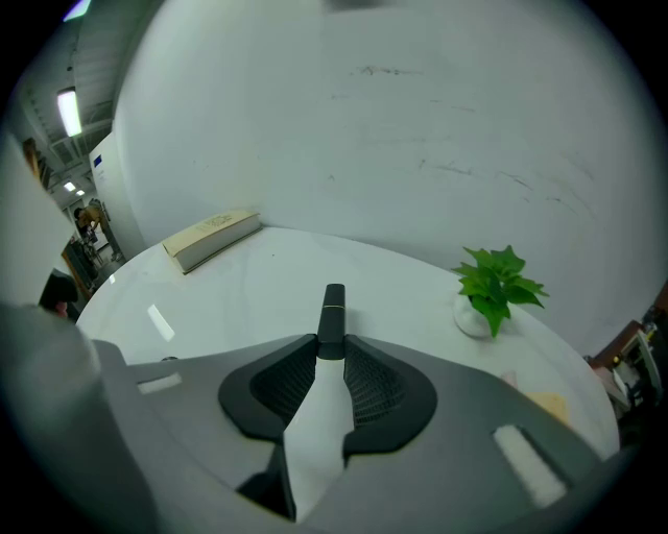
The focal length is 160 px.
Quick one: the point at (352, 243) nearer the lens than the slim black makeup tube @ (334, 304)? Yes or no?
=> No.
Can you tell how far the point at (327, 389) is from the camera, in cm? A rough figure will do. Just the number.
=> 12
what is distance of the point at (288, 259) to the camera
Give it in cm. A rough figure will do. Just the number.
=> 28
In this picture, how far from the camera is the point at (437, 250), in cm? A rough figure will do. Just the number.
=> 28
